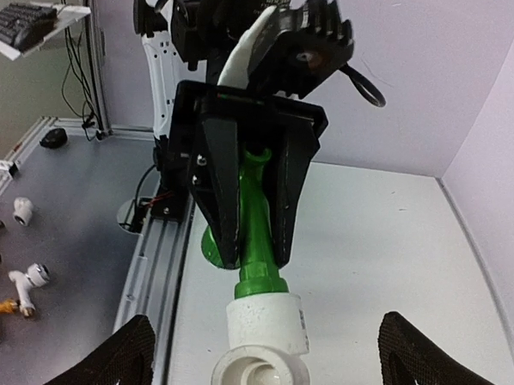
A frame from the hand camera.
(1) By how much should the gripper move forward to bring its tips level with the white cylindrical fitting at (268, 319)?
[a] 3.1 centimetres
[b] 1.5 centimetres
Solution: b
